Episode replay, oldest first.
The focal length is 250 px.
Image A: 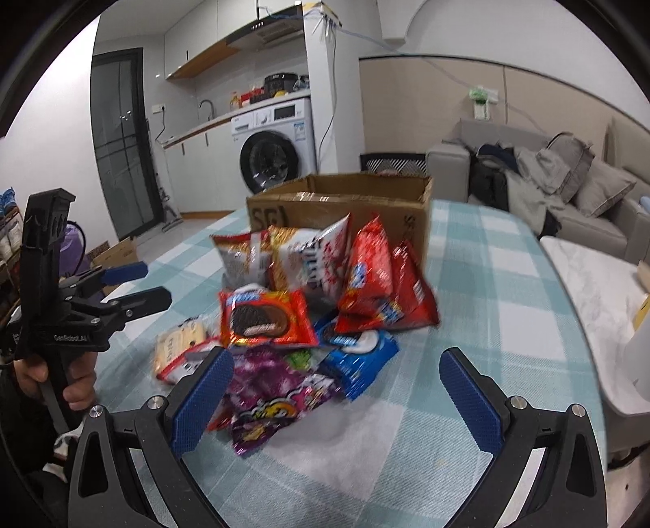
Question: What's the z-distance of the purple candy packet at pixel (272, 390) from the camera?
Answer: 13.8 cm

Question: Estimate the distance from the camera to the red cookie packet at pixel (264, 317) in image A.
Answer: 16.5 cm

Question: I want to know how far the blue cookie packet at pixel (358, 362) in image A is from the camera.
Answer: 17.0 cm

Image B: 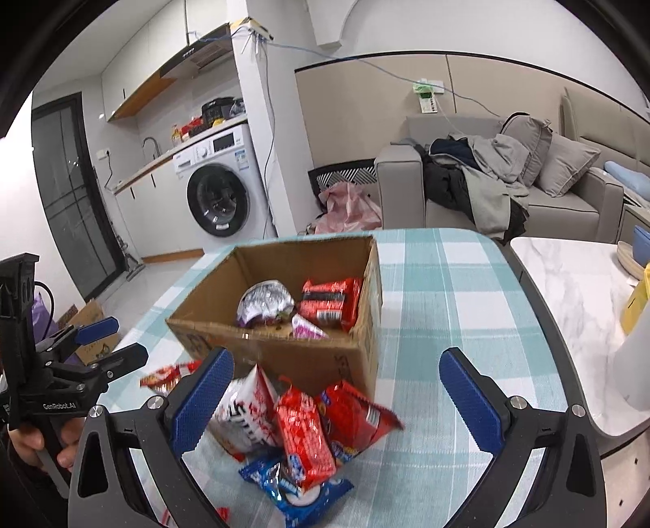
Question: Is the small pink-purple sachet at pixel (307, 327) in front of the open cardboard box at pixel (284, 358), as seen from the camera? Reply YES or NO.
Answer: NO

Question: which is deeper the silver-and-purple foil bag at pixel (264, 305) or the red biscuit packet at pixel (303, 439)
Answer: the silver-and-purple foil bag

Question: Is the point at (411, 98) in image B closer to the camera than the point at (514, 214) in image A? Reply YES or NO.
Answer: NO

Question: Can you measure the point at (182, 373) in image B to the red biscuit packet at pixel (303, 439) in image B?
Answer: 14.4 cm

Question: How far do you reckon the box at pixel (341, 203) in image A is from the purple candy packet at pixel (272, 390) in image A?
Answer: 17.0 cm

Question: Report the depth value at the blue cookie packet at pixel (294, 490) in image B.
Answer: 13.4 cm

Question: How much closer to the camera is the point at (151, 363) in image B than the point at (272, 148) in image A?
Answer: 115.6 cm

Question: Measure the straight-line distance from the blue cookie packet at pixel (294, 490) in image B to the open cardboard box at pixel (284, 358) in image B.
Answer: 10.8 cm

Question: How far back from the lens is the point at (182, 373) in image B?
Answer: 19.4 cm

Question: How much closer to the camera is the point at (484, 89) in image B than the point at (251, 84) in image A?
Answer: 64.8 cm

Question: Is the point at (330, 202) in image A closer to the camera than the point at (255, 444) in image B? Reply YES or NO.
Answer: NO

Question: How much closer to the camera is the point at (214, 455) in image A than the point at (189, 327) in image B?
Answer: 6.7 cm

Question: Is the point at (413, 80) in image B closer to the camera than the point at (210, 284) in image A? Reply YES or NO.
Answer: NO

